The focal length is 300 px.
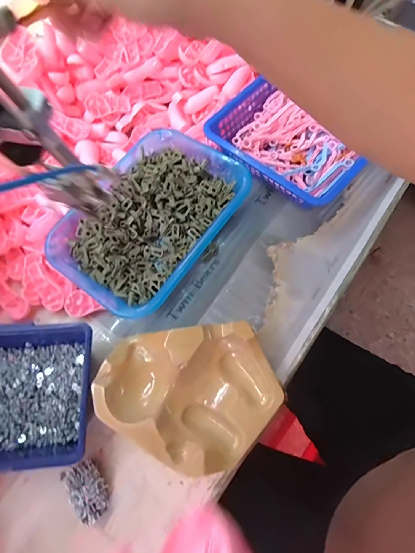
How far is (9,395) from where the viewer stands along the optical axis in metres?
0.358

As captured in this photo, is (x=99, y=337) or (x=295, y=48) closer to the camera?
(x=295, y=48)

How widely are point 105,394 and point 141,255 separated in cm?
18.3

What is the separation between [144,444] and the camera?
11.99 inches

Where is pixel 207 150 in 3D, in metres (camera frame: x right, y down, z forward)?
(0.000, -0.178, 0.430)

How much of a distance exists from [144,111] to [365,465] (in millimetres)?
682

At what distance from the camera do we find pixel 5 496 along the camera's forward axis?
0.342 meters

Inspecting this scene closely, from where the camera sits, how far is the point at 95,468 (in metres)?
0.333

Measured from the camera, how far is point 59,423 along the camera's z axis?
13.74 inches

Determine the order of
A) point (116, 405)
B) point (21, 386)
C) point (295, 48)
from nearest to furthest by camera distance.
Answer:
point (295, 48), point (116, 405), point (21, 386)

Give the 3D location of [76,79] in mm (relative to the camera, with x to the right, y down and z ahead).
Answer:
(-217, -327, 505)

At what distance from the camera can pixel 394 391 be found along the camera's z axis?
0.493 m

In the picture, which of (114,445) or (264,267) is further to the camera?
(264,267)

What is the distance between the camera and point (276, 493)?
0.439m

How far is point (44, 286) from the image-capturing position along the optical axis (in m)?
0.404

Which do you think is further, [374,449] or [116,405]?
[374,449]

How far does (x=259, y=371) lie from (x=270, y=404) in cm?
3.6

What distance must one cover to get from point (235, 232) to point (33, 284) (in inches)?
11.22

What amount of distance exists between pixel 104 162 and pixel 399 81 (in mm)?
415

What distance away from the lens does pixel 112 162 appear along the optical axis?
490 millimetres

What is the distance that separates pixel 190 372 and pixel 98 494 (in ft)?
0.510

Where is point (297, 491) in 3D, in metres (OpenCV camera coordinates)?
(0.133, 0.318, 0.451)

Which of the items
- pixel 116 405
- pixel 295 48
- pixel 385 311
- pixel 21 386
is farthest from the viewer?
pixel 385 311
